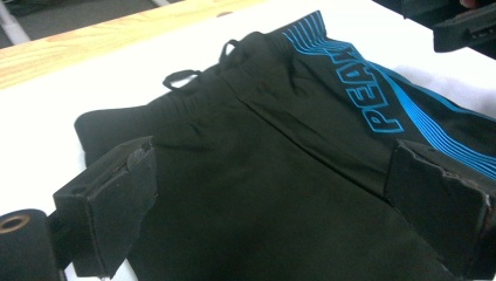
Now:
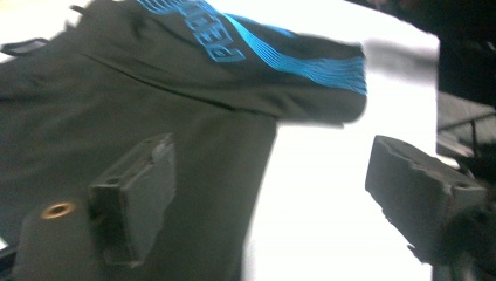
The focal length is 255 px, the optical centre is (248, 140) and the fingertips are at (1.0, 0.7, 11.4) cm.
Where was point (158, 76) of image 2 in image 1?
[315, 143]
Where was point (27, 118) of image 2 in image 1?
[189, 174]
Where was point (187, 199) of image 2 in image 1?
out of view
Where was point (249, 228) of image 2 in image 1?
out of view
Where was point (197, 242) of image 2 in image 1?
out of view
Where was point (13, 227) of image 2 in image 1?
out of view
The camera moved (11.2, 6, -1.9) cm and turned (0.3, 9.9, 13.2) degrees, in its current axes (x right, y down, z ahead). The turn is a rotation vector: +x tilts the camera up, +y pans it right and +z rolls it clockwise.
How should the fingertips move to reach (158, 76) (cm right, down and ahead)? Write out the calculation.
Match in image 1: (315, 143)
Lens distortion: small
With the camera's turn undone = (315, 143) rotated by (-0.3, -9.9, -13.2) degrees = (269, 134)
Parallax in x = 269 - 158 = 111 px
Pixels from centre = 269 - 248 = 21 px
Depth = (focal length × move right - pixels from centre × move ahead) / parallax = (255 × 11.2 - 21 × (-1.9)) / 111 = (2856 - (-39.9)) / 111 = 2895.9 / 111 = 26.1 cm
Right of the camera = (x - centre x) × depth / focal length = (158 - 248) × 26.1 / 255 = -9.2 cm
Down from the camera = (y - centre y) × depth / focal length = (76 - 140) × 26.1 / 255 = -6.6 cm
Offset = (right, down, depth) - fingertips = (-9.2, -6.6, 26.1) - (1.0, 0.7, 11.4) = (-10.2, -7.3, 14.7) cm
Between the fingers? no
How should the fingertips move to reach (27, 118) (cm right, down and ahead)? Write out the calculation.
Match in image 1: (189, 174)
Lens distortion: small
With the camera's turn undone = (189, 174) rotated by (-0.3, -9.9, -13.2) degrees = (151, 196)
Parallax in x = 151 - 27 = 124 px
Pixels from centre = 151 - 248 = -97 px
Depth = (focal length × move right - pixels from centre × move ahead) / parallax = (255 × 11.2 - (-97) × (-1.9)) / 124 = (2856 - 184.3) / 124 = 2671.7 / 124 = 21.5 cm
Right of the camera ≈ -18.8 cm
Down from the camera ≈ -1.9 cm
Offset = (right, down, depth) - fingertips = (-18.8, -1.9, 21.5) - (1.0, 0.7, 11.4) = (-19.8, -2.6, 10.1) cm
Between the fingers? no
